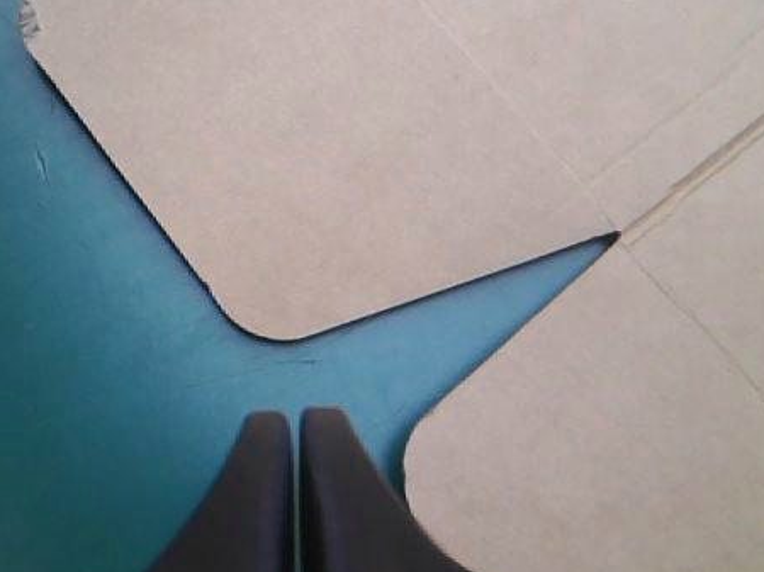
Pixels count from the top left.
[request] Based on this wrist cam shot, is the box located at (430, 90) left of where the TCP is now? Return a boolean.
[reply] false
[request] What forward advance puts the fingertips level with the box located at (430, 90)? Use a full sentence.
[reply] The fingertips would come level with the box located at (430, 90) after a forward move of 0.13 meters.
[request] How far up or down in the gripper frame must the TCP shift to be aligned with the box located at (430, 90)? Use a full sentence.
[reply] Relative to where the jaws point in the wrist view, the box located at (430, 90) is 0.03 meters up.
